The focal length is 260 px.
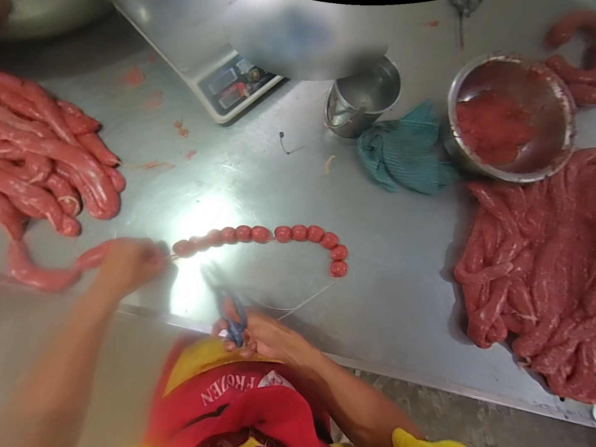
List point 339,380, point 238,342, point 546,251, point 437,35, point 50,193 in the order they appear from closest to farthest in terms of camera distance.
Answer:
point 339,380, point 238,342, point 50,193, point 546,251, point 437,35

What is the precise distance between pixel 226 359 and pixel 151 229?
30.9 centimetres

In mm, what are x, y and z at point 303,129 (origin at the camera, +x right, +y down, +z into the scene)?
(12, -218, 608)

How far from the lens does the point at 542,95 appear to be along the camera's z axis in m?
0.595

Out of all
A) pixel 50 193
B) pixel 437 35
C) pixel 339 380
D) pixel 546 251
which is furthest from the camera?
pixel 437 35

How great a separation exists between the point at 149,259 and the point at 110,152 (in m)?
0.249

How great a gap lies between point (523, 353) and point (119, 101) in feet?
3.484

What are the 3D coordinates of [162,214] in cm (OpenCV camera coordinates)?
(-29.2, -1.8, 56.0)

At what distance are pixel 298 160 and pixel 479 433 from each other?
1.797m

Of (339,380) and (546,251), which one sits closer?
(339,380)

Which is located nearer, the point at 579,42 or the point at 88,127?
the point at 88,127

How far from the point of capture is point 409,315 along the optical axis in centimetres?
61.0

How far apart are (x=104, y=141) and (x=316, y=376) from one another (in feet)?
2.045

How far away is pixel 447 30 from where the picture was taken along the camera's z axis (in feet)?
2.188

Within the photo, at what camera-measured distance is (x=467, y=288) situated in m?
0.582

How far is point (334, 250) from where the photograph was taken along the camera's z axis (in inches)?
21.97

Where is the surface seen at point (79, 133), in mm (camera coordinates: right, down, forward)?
(-450, -184, 536)

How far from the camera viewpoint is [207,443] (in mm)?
322

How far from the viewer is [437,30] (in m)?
0.673

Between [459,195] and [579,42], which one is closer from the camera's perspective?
[459,195]

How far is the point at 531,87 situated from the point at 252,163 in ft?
2.223

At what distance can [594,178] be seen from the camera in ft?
1.986

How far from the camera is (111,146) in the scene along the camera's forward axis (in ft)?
1.839
